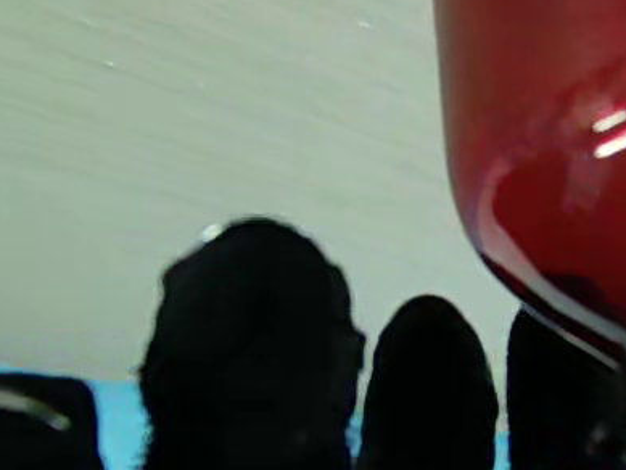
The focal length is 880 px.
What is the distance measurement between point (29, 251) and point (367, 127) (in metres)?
0.136

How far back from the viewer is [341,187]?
0.920 feet

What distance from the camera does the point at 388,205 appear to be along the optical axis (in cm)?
29.3

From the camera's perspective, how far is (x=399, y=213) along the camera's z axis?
297 millimetres

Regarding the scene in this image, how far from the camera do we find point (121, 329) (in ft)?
1.268

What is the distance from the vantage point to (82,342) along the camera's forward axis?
0.403 m

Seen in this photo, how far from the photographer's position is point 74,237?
30.7cm

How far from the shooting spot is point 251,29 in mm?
212

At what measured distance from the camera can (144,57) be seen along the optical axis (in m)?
0.220

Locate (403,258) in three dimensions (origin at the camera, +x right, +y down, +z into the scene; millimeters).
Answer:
(34, 9, 329)

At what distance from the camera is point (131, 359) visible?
424 millimetres

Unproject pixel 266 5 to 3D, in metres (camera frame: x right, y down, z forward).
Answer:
(-0.010, -0.052, 0.206)

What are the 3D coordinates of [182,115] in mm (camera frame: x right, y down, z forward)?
(-35, -32, 243)
